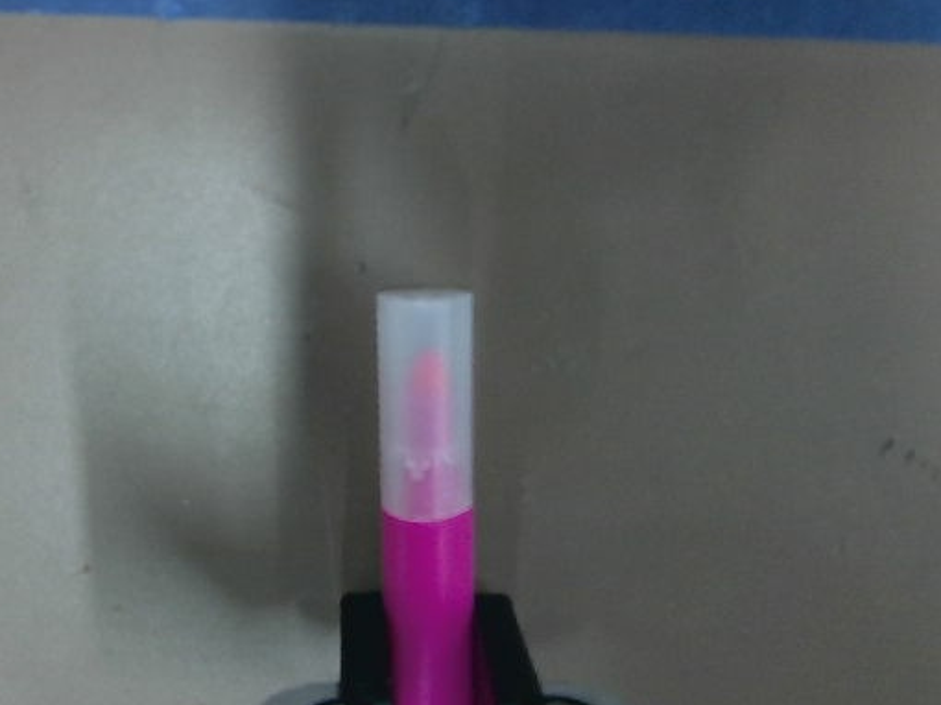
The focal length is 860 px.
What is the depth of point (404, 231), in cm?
14.4
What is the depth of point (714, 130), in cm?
14.2
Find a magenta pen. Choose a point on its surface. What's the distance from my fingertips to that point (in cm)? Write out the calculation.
Where the fingertips would meet: at (425, 648), depth ≈ 16.0 cm
Magenta pen: at (425, 327), depth ≈ 13.5 cm
Forward = object depth - fingertip depth = 13.5 - 16.0 = -2.5 cm
Right of the fingertips ≈ -0.2 cm
Down from the fingertips ≈ -6.0 cm
Straight-line distance = sqrt(forward^2 + right^2 + down^2) = sqrt((-2.5)^2 + (-0.2)^2 + (-6.0)^2) = 6.5 cm
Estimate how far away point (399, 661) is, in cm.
13.9
